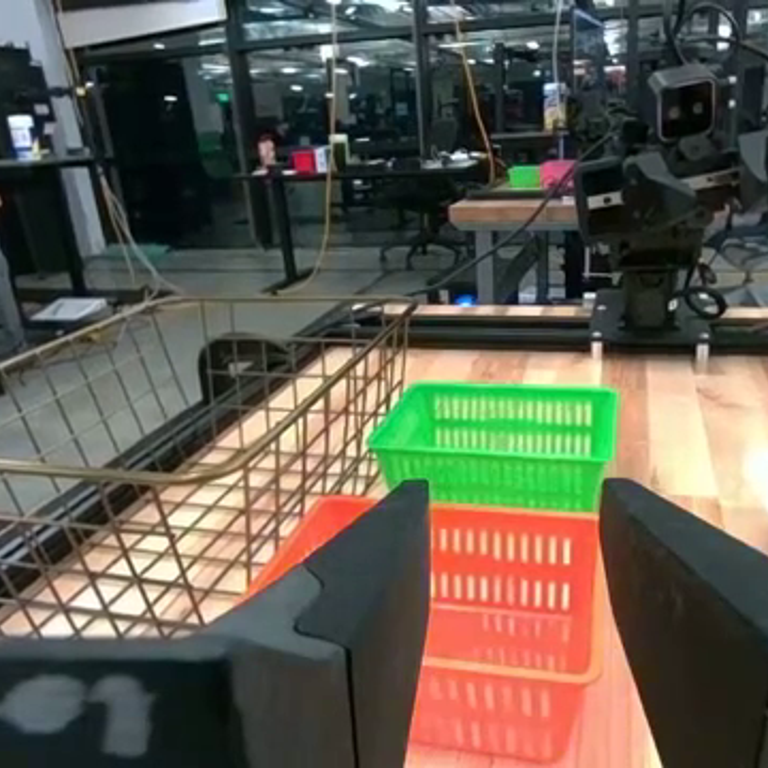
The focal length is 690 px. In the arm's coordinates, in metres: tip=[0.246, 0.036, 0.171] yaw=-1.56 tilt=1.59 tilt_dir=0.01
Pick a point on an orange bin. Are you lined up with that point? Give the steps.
Orange bin: at (513, 643)
Going straight down, the gripper lands: below the image
Gap right in the image: about 0.009 m
Gap up in the image: about 0.186 m
Image right, in the arm's axes = (cos(yaw), sin(yaw)) = (cos(-1.56), sin(-1.56)) = (0.011, -1.000)
Image up, in the arm's axes = (-sin(yaw), cos(yaw)) = (1.000, 0.011)
Move = gap right * image right + gap up * image up = 0.009 * (0.011, -1.000) + 0.186 * (1.000, 0.011) = (0.186, -0.007) m
Target = tip + move = (0.246, 0.036) + (0.186, -0.007) = (0.432, 0.029) m
Distance to move = sqrt(0.186^2 + (-0.007)^2) = 0.186 m
Lined up (within 0.02 m)? 0.186 >= 0.02, so no
